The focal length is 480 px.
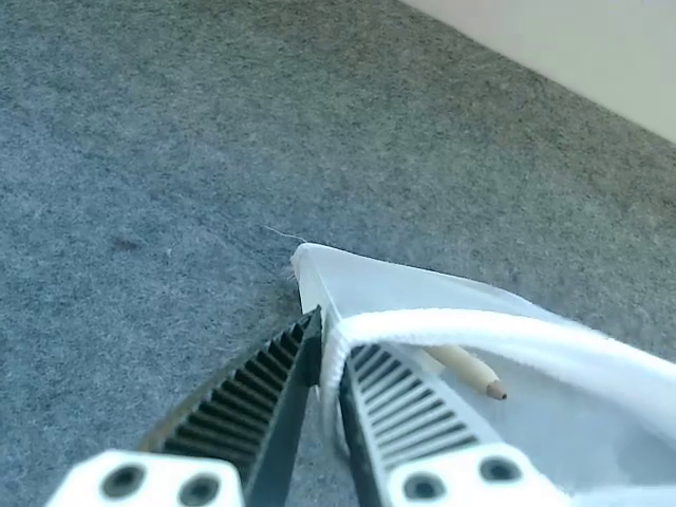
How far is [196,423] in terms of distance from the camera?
0.299 feet

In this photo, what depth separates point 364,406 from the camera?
0.096 meters

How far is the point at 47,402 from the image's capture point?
0.269m

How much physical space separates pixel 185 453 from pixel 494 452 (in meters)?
0.052

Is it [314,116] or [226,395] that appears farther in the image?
[314,116]

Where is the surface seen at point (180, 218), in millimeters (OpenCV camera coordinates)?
(-112, -23, 337)

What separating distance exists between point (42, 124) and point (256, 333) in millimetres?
225

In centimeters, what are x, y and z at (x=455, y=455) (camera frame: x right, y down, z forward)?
(1.9, 3.3, 7.8)

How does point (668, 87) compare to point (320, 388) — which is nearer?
point (320, 388)

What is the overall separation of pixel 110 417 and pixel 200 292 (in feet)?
0.291

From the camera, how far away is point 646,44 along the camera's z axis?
1.263 ft

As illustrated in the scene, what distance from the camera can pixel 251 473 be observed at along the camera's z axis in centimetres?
7.9

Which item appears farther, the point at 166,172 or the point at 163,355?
the point at 166,172

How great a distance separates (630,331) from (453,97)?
24.6cm

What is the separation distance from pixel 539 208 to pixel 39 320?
37.2 centimetres

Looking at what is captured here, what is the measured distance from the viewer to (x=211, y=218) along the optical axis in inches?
13.45

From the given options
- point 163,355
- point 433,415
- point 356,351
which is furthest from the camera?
point 163,355

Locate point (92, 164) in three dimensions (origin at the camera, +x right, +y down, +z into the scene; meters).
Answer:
(-0.177, -0.062, 0.345)

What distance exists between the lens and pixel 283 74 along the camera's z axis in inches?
16.56

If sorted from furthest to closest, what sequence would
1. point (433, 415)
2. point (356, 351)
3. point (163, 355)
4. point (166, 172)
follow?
1. point (166, 172)
2. point (163, 355)
3. point (356, 351)
4. point (433, 415)

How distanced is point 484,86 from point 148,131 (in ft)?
1.004

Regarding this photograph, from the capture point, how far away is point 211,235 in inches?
13.21

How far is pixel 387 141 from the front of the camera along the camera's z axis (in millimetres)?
405
